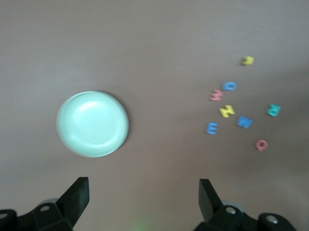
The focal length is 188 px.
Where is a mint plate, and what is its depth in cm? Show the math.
Position in the image: (92, 123)
Opposite edges: (92, 91), (92, 157)
Apparent size = 157 - 91 = 66 px
Actual size ≈ 20.1 cm
Depth = focal length · actual size / apparent size = 188 · 20.1 / 66 = 57.3 cm
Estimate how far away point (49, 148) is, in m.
0.583
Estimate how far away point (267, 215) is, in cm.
9.9
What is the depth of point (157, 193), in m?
0.634
